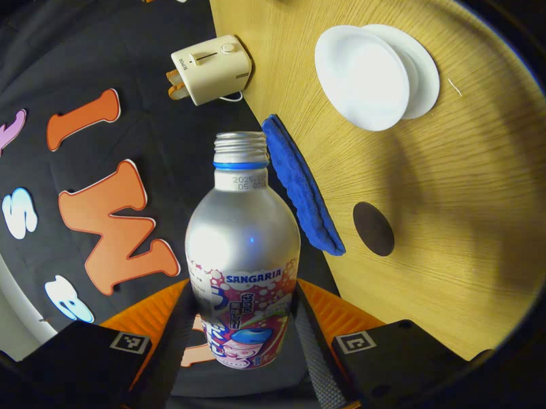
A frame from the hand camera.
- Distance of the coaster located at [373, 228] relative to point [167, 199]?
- about 0.472 m
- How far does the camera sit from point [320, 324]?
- about 0.089 m
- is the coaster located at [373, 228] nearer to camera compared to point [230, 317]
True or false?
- false
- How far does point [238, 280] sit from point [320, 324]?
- about 0.048 m
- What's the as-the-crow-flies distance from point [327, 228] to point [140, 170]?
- about 0.492 m
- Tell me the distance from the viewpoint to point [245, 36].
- about 0.325 m
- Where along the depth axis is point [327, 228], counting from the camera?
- about 0.411 m
